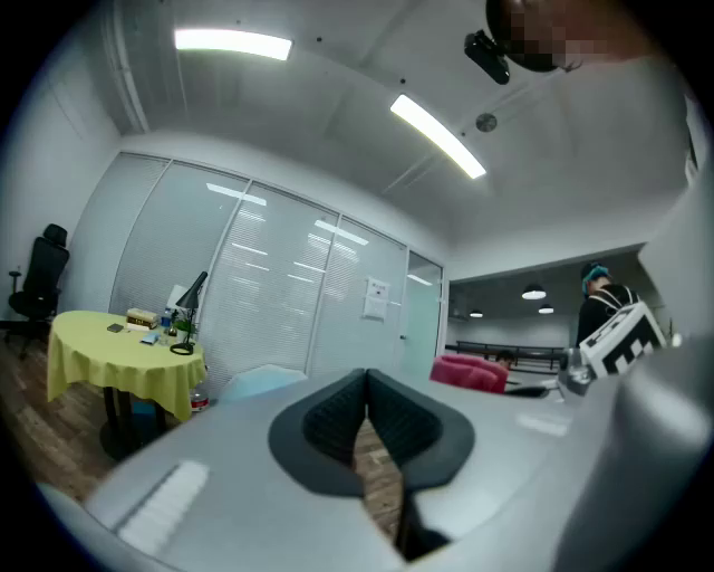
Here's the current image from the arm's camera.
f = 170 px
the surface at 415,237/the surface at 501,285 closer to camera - the surface at 415,237
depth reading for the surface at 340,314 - 6.3 ft
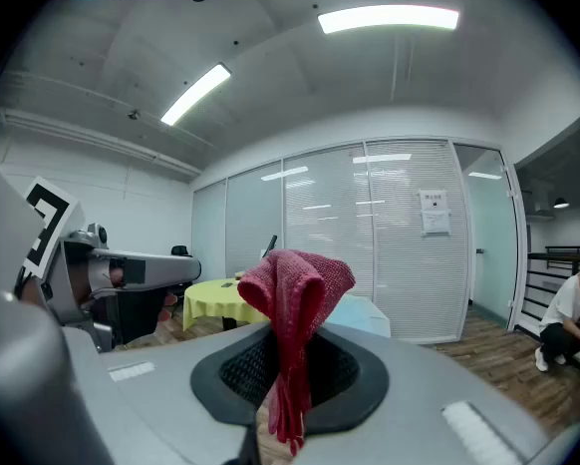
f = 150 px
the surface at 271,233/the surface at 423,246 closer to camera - the surface at 423,246
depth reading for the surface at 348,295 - 4.7 ft
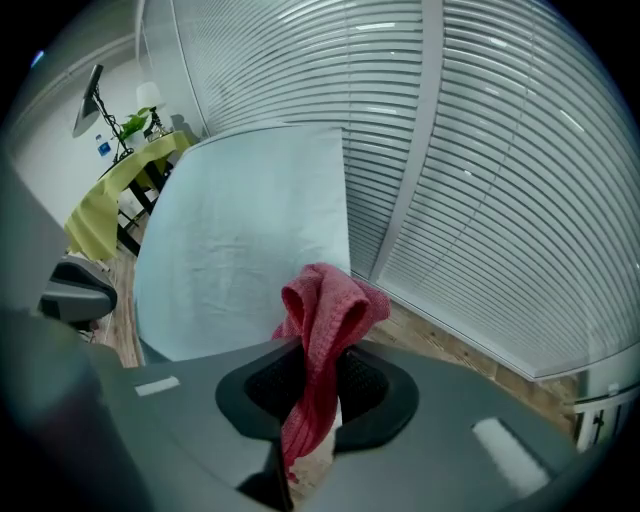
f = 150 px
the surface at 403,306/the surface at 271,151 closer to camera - the surface at 271,151
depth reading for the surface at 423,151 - 0.8 ft
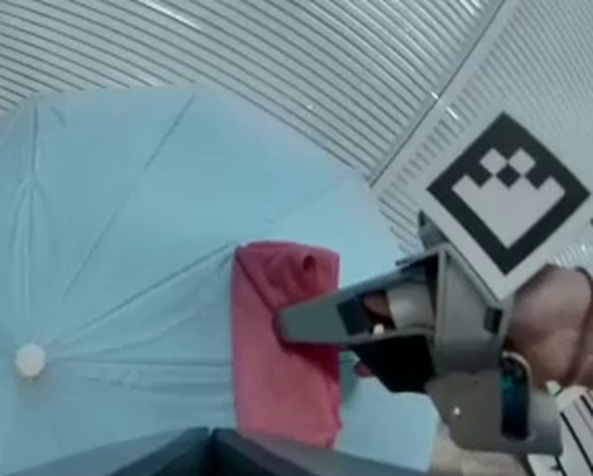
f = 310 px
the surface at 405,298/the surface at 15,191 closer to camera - the surface at 405,298
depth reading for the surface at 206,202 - 0.9 ft
